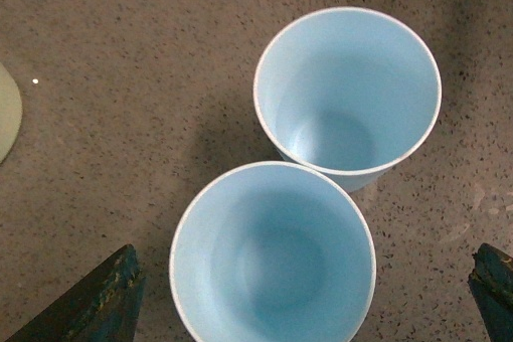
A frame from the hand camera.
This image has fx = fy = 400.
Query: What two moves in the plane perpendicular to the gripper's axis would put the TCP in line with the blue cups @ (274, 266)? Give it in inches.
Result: It's 0.1 in left and 3.6 in down.
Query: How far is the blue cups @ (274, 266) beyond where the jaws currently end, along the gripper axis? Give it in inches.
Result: It's 3.5 in.
